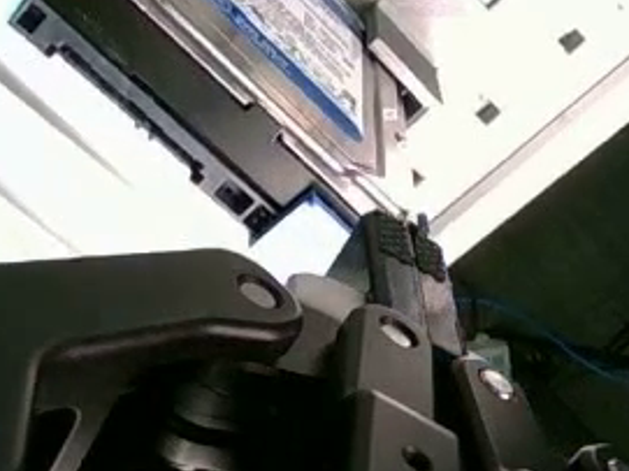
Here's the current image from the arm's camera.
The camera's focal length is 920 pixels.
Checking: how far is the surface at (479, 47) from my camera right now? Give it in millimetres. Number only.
341

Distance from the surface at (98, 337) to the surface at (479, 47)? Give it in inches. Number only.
10.7

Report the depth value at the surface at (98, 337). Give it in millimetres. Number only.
92

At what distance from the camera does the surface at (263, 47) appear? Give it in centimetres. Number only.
22.5

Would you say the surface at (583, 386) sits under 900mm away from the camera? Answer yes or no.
no

